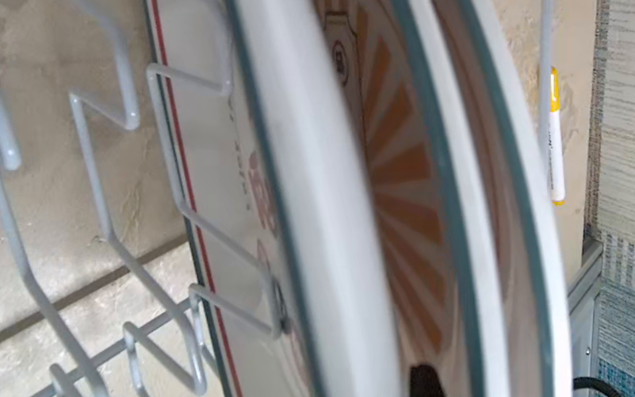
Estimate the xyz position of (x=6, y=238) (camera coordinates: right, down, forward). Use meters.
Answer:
(-0.107, 0.010, 0.212)

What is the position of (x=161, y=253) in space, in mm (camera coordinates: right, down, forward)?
(-65, 19, 252)

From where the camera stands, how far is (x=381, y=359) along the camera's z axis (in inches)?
2.67

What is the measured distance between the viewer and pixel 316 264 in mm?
63

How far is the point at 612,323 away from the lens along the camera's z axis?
2.277ft

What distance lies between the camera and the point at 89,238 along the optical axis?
0.23 metres

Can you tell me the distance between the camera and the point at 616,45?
0.53m

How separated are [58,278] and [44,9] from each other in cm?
9.6

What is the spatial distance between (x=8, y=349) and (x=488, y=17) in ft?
0.70

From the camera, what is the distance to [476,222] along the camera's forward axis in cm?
7.5

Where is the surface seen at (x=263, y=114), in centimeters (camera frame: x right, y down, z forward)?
(-0.6, -1.0, 6.3)

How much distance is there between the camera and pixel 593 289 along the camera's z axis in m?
0.67

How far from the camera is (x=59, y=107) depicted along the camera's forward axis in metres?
0.20

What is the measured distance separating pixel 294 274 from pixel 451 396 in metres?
0.04

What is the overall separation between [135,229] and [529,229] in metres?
0.19

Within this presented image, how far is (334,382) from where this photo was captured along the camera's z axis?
0.214 feet
